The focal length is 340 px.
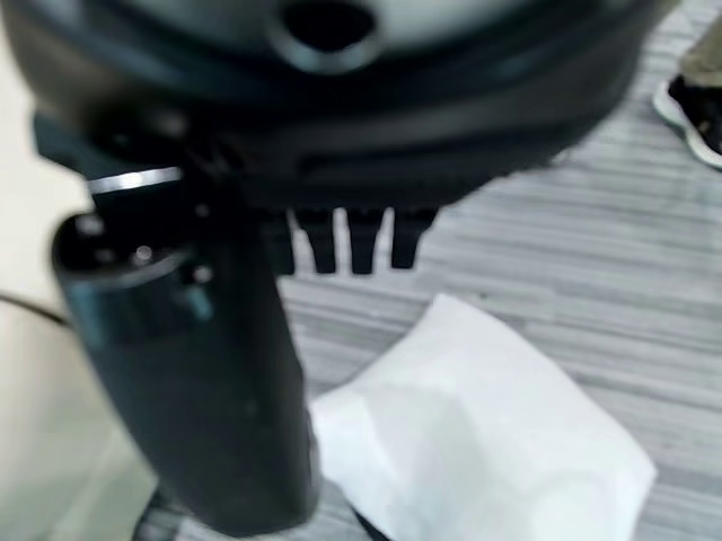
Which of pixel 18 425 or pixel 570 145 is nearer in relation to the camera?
pixel 570 145

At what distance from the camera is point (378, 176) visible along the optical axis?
0.064m

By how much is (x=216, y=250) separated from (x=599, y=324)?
73.2 centimetres

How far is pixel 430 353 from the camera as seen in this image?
1.801 ft

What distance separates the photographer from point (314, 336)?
672 millimetres

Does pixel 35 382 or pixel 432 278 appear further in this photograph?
pixel 432 278

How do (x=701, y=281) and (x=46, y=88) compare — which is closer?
(x=46, y=88)

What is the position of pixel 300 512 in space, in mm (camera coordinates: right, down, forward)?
(-19, 72, 106)

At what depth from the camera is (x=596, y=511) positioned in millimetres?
408

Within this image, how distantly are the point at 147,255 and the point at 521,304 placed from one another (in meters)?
0.689

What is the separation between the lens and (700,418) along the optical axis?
0.540m

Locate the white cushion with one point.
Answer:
[486,434]

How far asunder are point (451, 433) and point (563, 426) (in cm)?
15.6

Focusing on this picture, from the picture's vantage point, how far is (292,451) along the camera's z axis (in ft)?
0.309

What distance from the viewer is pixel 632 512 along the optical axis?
0.418m

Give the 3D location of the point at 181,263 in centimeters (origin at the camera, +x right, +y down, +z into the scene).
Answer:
(-3.2, -0.3, 6.1)

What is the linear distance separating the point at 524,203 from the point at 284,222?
0.783m

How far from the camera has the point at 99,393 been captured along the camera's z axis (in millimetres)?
380
